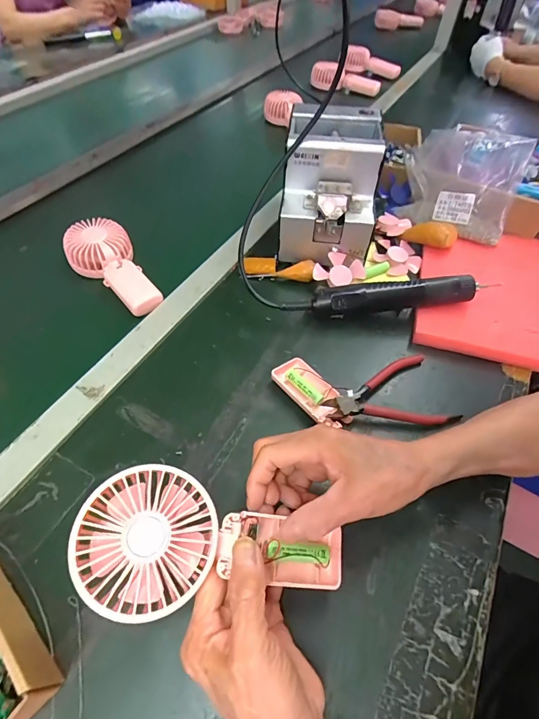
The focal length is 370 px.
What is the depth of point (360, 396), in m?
0.392
